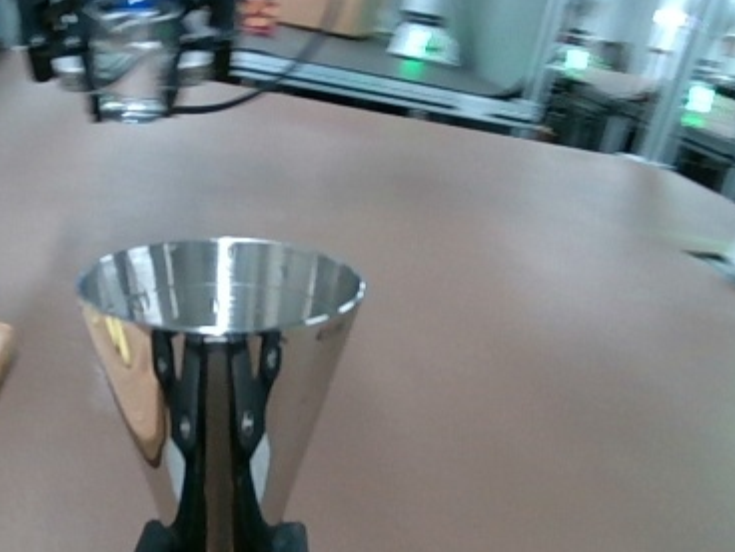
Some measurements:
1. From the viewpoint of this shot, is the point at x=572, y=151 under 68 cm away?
no
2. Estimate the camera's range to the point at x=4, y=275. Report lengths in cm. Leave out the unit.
46.9
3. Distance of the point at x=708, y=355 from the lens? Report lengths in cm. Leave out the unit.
62.8
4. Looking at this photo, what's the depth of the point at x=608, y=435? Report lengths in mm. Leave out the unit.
465
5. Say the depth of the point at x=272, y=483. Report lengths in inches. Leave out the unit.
5.1
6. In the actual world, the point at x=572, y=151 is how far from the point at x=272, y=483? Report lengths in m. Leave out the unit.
1.421
